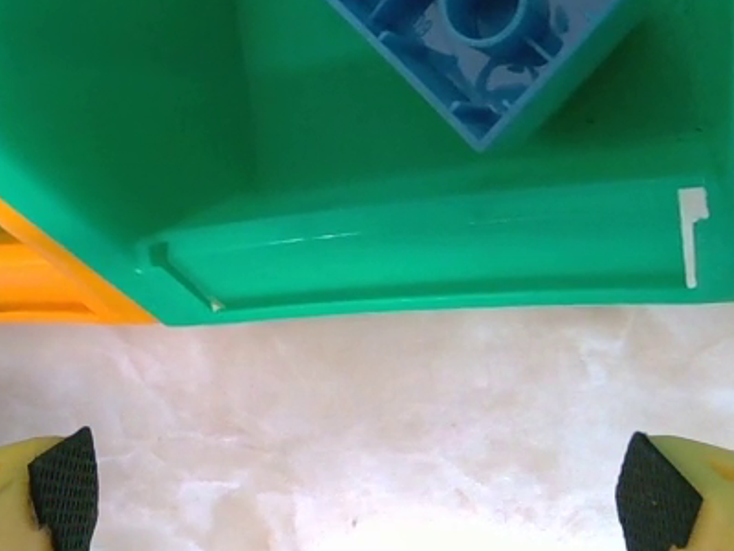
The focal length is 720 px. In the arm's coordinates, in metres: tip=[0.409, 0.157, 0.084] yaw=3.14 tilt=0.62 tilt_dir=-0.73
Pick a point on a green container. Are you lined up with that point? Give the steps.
Green container: pixel (498, 267)
Going straight down, the gripper lands at: (509, 345)
Error right in the image ≈ 0.009 m
Error up in the image ≈ 0.023 m
Image right, in the arm's axes = (cos(yaw), sin(yaw)) = (cos(3.14), sin(3.14)) = (-1.000, 0.002)
Image up, in the arm's axes = (-sin(yaw), cos(yaw)) = (-0.002, -1.000)
Move = error right · image right + error up · image up = 0.009 · (-1.000, 0.002) + 0.023 · (-0.002, -1.000) = (-0.009, -0.023) m
Goal = tip + move = (0.409, 0.157) + (-0.009, -0.023) = (0.400, 0.134) m
Distance to move = √((-0.009)² + (-0.023)²) = 0.025 m
Lined up (within 0.02 m)? 0.025 ≥ 0.02, so no
